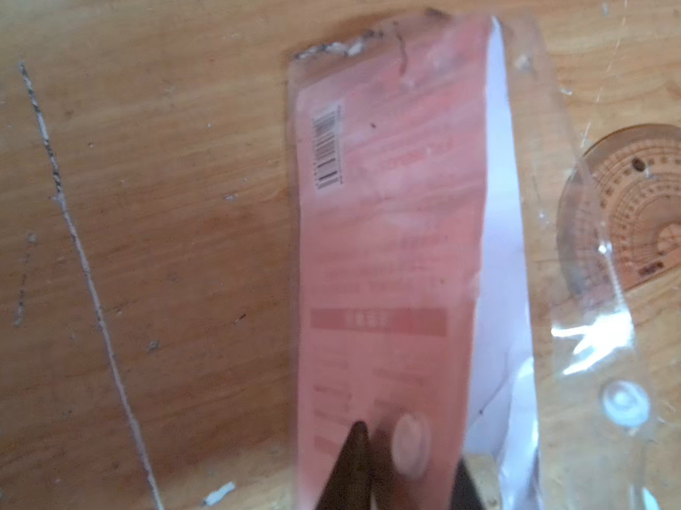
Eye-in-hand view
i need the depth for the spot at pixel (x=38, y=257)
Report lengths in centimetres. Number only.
14.7
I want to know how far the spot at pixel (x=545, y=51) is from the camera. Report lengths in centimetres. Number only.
14.4
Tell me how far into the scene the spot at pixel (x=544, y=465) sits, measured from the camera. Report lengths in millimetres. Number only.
124
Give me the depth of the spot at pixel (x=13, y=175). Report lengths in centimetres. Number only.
15.2
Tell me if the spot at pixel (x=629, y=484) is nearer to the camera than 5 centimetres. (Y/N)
N
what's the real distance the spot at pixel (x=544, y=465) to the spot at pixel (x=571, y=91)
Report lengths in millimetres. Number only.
144
